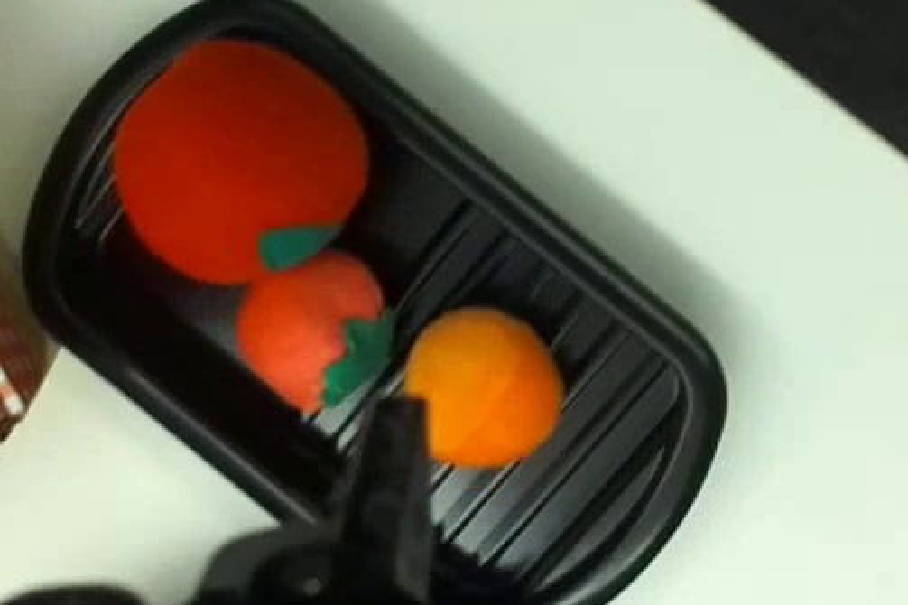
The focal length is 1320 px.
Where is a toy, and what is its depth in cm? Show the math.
Pixel: (242, 139)
Edge pixels: (151, 251), (322, 79)
Apparent size = sqrt((322 - 151)^2 + (251 - 79)^2) = 243 px
Real size: about 7.9 cm
Distance from the camera = focal length * real size / apparent size = 1320 * 7.9 / 243 = 42.9 cm
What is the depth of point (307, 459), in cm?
49.3
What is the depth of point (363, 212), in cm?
47.7
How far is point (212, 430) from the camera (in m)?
0.48
